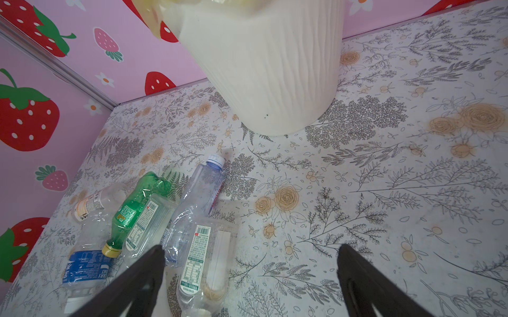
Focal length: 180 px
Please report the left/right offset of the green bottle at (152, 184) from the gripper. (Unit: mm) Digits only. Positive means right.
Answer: -195
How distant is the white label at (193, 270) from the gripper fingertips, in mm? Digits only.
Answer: 185
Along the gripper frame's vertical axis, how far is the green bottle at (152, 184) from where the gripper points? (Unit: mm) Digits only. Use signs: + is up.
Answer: -124
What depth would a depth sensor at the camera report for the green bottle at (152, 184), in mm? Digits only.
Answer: 358
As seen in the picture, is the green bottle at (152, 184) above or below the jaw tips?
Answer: above
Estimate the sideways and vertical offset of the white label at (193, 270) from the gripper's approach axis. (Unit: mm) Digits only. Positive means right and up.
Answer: -74, -146
